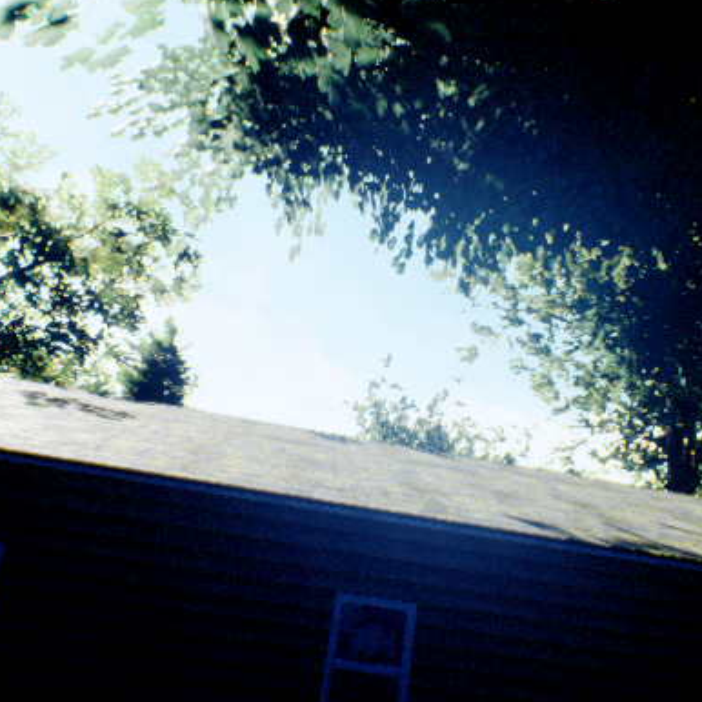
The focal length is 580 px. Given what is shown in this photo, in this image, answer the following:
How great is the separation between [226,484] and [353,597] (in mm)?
2335

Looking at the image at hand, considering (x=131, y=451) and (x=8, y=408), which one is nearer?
(x=131, y=451)

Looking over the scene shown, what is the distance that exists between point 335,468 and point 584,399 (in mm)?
25116

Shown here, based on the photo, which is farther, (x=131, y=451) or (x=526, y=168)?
(x=526, y=168)

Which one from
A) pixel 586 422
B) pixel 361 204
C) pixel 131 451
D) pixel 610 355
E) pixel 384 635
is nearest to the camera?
pixel 131 451

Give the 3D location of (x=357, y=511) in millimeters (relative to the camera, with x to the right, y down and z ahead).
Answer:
(86, 1802, 6489)

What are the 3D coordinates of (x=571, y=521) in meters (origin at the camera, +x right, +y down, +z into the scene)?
(2.97, 2.29, 7.60)

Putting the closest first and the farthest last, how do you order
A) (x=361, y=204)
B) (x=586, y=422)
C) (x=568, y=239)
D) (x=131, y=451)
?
(x=131, y=451)
(x=568, y=239)
(x=361, y=204)
(x=586, y=422)

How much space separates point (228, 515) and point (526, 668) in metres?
4.23

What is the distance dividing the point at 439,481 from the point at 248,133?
6366 mm

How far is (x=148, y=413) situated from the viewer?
11152 mm

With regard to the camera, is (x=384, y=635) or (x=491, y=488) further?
(x=384, y=635)

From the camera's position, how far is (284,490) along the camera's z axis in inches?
257

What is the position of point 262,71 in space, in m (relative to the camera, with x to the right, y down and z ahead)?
(-1.40, -4.51, 9.55)

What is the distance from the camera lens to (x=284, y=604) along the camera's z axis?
23.6ft

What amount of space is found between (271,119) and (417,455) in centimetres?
697

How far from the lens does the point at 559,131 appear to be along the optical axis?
821 centimetres

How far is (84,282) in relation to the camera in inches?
834

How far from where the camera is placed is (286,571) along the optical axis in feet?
24.1

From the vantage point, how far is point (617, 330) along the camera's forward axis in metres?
11.0

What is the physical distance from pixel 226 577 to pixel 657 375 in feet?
27.2

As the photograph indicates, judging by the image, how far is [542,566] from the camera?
301 inches

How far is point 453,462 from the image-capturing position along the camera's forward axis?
38.8ft
